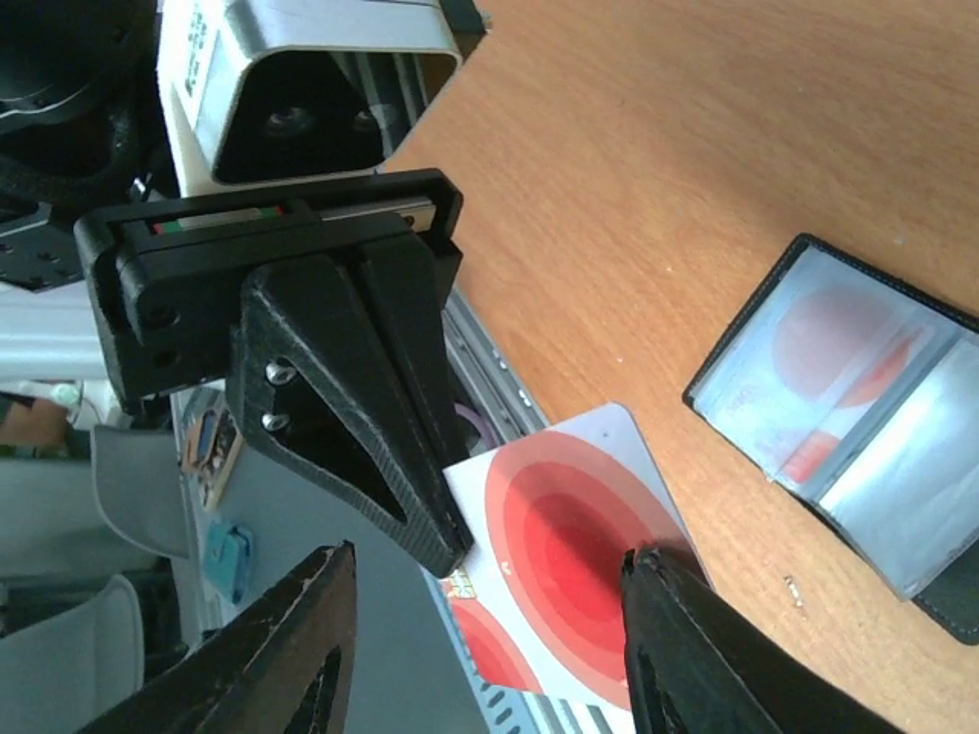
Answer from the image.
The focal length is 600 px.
hand lateral shift for the card @ (556,505) - 12 millimetres right.
forward gap from fingertips along the gripper's pointing direction to the card @ (556,505) - 14 millimetres.
